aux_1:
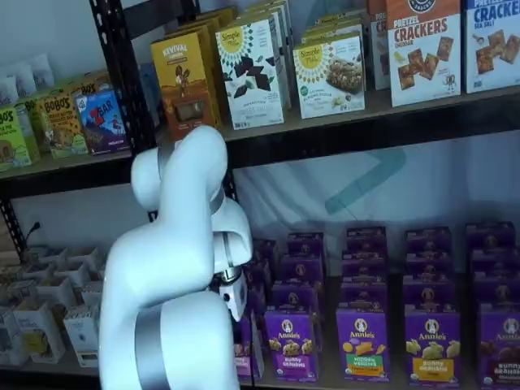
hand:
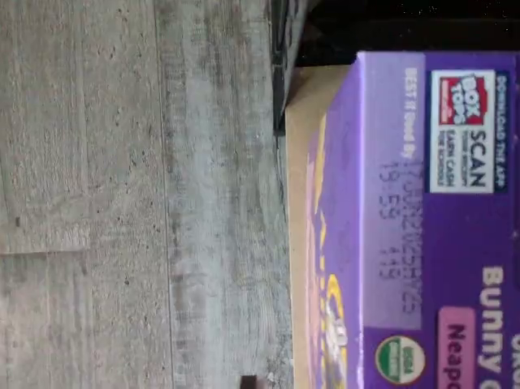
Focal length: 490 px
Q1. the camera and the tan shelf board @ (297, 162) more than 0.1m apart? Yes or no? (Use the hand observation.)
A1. Yes

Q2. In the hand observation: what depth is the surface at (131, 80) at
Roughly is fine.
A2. 0.37m

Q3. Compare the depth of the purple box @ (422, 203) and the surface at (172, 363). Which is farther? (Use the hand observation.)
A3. The surface at (172, 363)

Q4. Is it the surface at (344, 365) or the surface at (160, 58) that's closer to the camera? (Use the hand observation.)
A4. The surface at (344, 365)

